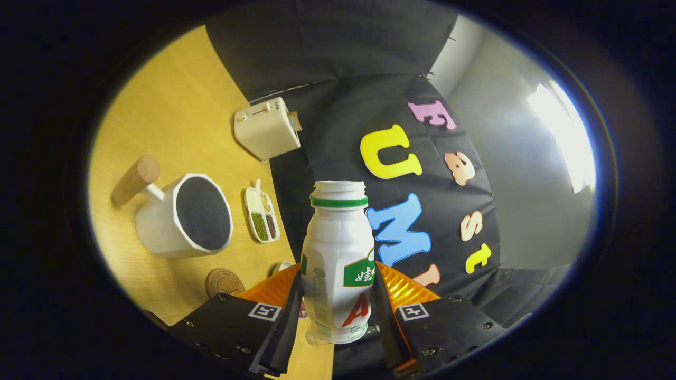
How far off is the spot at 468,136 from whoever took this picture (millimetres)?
1054 millimetres from the camera.
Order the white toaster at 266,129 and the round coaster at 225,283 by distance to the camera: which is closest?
It looks like the round coaster is nearer.
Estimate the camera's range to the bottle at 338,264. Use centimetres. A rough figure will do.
10 centimetres from the camera.
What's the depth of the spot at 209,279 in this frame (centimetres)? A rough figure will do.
About 17 centimetres.
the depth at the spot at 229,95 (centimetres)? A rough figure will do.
Depth: 47 centimetres.
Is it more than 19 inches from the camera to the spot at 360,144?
yes
